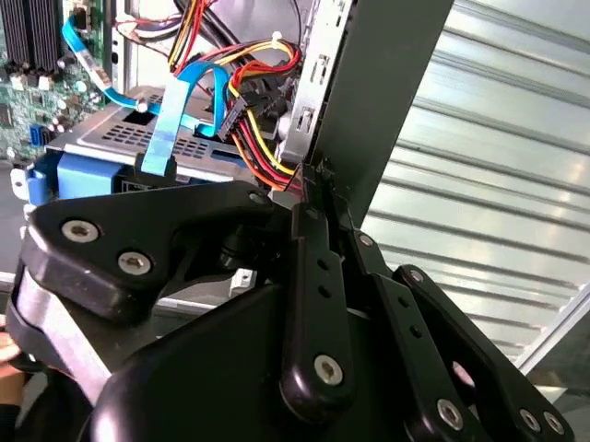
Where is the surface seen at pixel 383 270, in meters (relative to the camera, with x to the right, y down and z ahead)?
(0.029, 0.016, 0.116)

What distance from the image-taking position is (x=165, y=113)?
0.437 ft

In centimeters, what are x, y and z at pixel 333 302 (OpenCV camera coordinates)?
(0.9, 1.9, 8.1)

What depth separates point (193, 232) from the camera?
0.092 metres

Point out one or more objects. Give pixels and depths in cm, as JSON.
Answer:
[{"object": "disk", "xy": [102, 142], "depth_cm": 20.2}]

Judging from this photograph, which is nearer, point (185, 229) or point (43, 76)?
point (185, 229)

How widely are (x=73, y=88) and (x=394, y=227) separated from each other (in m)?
0.336

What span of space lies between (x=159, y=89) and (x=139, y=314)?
283mm

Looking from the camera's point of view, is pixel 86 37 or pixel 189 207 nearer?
pixel 189 207

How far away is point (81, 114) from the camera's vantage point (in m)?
0.308

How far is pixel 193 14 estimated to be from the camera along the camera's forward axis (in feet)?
0.727

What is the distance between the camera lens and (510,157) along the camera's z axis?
0.368 metres

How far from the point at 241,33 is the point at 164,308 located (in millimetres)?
219

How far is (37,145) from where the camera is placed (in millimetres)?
315

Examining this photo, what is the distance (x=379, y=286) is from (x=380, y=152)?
88 millimetres

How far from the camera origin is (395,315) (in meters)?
0.087

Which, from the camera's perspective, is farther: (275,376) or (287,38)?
(287,38)

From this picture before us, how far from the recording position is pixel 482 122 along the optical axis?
34.7 centimetres
